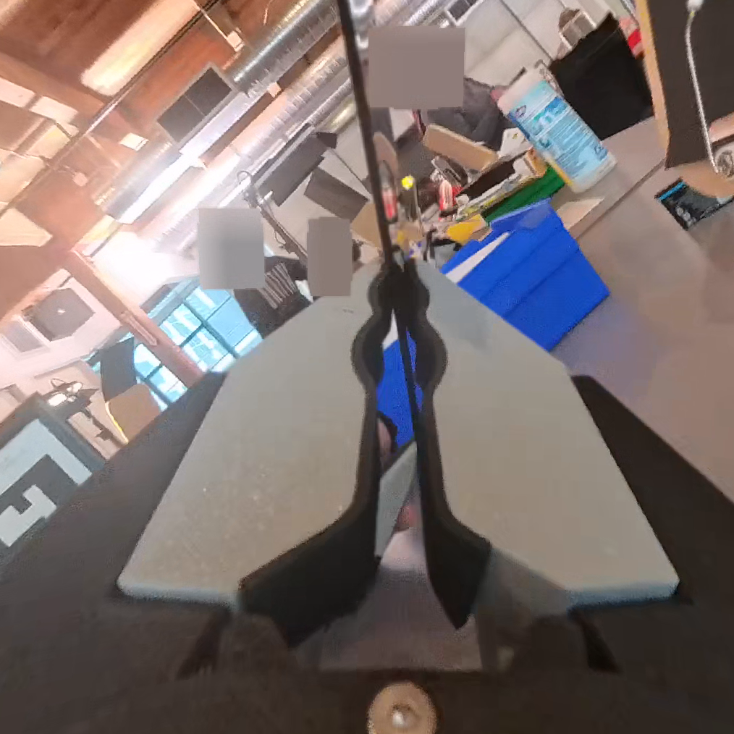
The camera is separated from point (95, 98) by 461.1 centimeters.
Measured from the camera, the closer of point (52, 565) and point (466, 158) is point (52, 565).
Of point (690, 71) and point (61, 38), the camera is closer to point (690, 71).
Point (38, 597) has a depth from the camera of 6.7 centimeters.
Measured from the camera, point (669, 509) is 7.3 centimeters away.
The estimated distance from point (690, 71) to point (95, 98) is 531.8 centimeters.
The Euclidean distance from point (669, 509) to point (61, 38) measures 485.2 centimeters.
